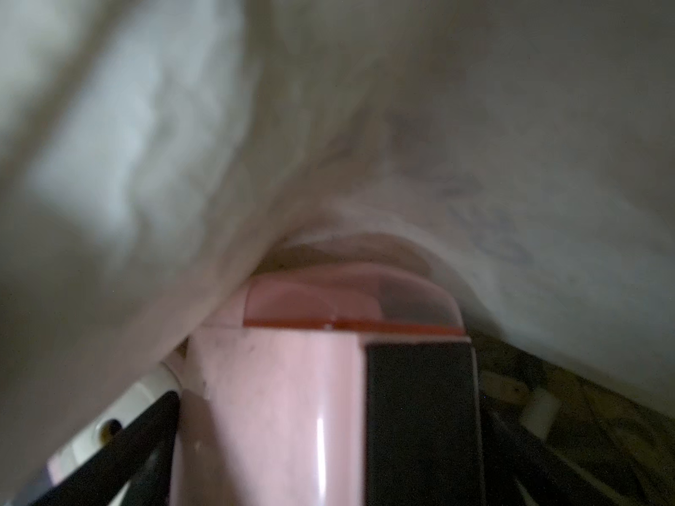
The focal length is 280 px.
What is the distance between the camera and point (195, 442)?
8.1 cm.

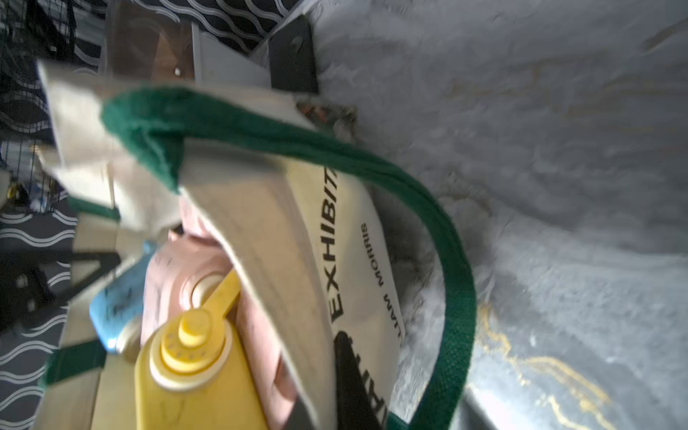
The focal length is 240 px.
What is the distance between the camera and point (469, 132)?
18.6 cm.

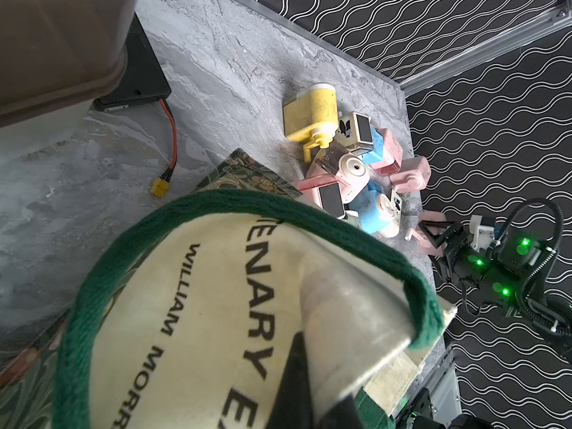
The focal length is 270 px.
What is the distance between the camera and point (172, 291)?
13.0 cm.

